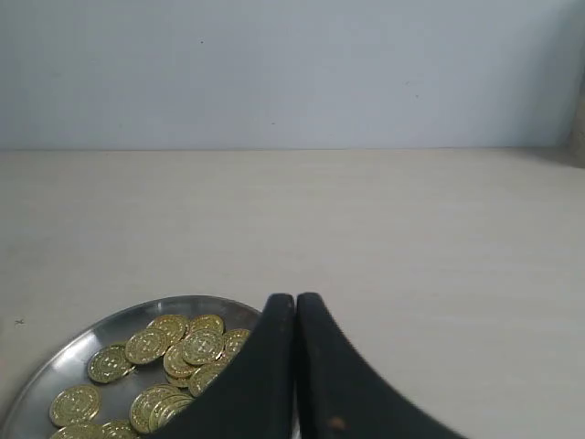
In the gripper's frame, the plate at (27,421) sits relative to its pointing line, up or down, at 17.0 cm down.
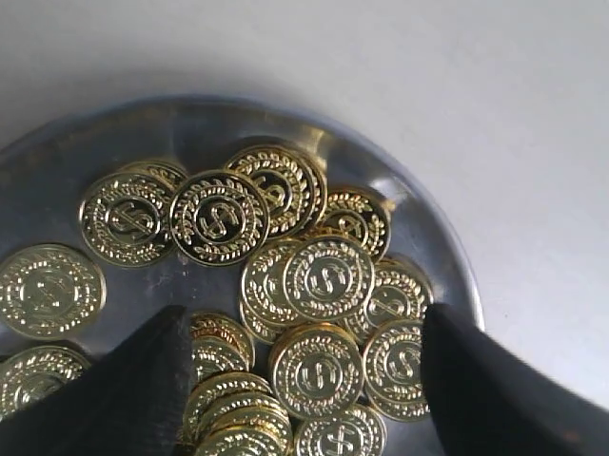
In the gripper's frame, the plate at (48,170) sits relative to its pointing line, up or down, at 3.3 cm up.
